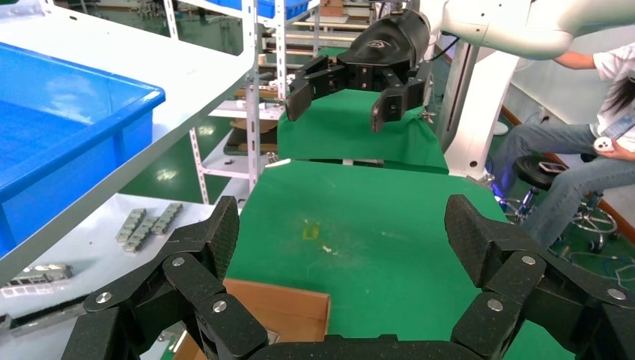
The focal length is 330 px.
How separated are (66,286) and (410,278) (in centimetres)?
71.1

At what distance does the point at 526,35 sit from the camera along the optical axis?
1.730 feet

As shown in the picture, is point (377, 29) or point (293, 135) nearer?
point (377, 29)

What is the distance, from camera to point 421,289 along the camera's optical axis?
0.615 m

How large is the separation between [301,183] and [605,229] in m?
2.348

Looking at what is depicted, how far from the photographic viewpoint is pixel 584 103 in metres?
2.593

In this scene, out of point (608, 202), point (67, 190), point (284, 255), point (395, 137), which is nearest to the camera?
point (67, 190)

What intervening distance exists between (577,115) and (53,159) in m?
3.398

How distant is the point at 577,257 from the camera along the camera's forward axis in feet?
6.429

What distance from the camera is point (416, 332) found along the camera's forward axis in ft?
1.772

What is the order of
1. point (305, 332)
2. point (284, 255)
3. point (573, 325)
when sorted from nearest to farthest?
1. point (573, 325)
2. point (305, 332)
3. point (284, 255)

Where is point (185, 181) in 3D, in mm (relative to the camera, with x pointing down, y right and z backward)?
(-21, -932, -2281)

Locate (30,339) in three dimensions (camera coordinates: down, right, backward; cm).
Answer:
(28.0, -52.0, -58.5)

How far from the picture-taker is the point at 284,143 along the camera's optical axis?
4.736 ft

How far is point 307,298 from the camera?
1.597ft

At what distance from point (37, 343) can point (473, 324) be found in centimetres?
77.9

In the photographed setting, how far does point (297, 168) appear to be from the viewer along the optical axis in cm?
94.5

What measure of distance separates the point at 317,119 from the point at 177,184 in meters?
1.308

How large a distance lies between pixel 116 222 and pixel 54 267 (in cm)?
17.6

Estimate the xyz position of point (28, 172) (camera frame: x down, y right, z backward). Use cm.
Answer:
(-0.8, -21.0, -23.4)

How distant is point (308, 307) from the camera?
49.7 centimetres

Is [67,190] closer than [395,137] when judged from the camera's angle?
Yes

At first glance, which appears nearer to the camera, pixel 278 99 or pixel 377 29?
pixel 377 29
